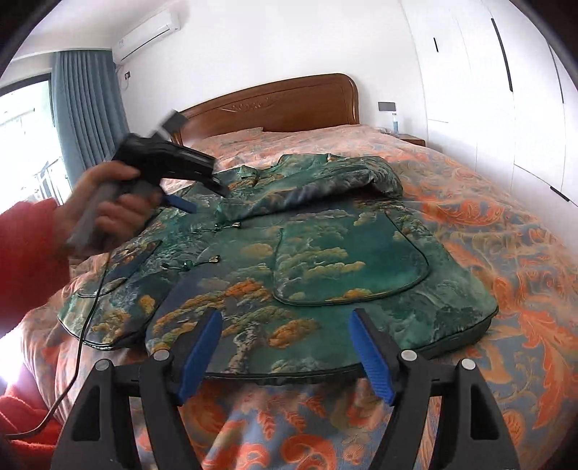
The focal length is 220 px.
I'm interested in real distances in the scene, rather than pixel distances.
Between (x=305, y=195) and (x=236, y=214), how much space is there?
0.376ft

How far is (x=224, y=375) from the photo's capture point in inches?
4.69

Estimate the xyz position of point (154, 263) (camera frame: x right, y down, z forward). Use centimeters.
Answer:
(-17.2, 1.8, 26.0)

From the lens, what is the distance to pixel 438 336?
4.08 inches

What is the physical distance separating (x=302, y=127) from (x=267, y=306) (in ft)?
6.887

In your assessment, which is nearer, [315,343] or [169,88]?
[315,343]

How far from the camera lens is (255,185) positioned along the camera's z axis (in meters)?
0.526

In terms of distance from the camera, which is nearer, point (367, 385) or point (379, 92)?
point (367, 385)

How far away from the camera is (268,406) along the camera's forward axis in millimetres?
121

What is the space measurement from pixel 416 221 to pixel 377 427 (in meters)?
0.219

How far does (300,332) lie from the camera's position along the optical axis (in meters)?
0.137

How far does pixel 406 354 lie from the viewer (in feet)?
0.222

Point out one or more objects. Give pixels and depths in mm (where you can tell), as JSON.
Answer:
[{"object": "green brocade jacket", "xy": [289, 260], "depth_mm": 207}, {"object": "orange-patterned bedspread", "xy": [506, 224]}, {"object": "red sleeve", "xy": [25, 253]}]

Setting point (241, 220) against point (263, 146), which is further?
point (263, 146)

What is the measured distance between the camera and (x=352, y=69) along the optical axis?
1551mm

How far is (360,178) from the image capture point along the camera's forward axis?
0.338 meters

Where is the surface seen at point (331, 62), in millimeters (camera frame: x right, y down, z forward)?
(445, -1787, 1537)

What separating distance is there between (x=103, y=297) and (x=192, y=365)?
24.7cm
